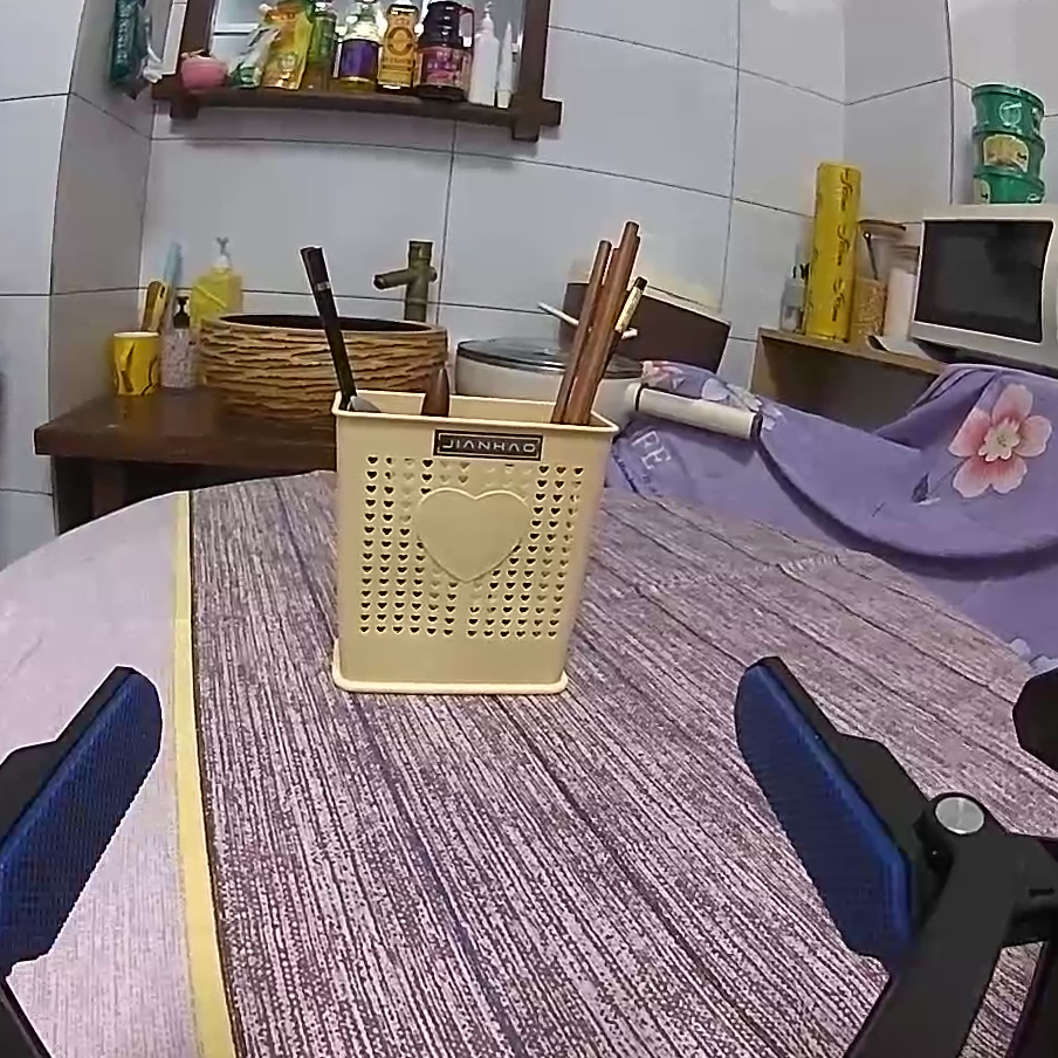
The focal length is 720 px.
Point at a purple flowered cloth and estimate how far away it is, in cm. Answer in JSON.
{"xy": [1012, 490], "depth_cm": 68.4}
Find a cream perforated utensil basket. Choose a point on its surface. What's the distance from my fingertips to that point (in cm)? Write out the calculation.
Where the fingertips would meet: pixel (448, 649), depth ≈ 13.1 cm
Cream perforated utensil basket: pixel (460, 516), depth ≈ 35.7 cm
Ahead = object depth - fingertip depth = 35.7 - 13.1 = 22.6 cm
Right of the fingertips ≈ 0.5 cm
Down from the fingertips ≈ -0.8 cm
Straight-line distance = √(ahead² + right² + down²) = √(22.6² + 0.5² + (-0.8)²) = 22.6 cm
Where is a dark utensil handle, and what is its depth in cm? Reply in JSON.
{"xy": [336, 354], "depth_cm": 38.1}
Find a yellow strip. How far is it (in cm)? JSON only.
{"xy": [206, 987], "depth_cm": 18.1}
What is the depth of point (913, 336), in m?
1.069
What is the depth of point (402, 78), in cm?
117.4
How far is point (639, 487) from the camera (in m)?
0.978
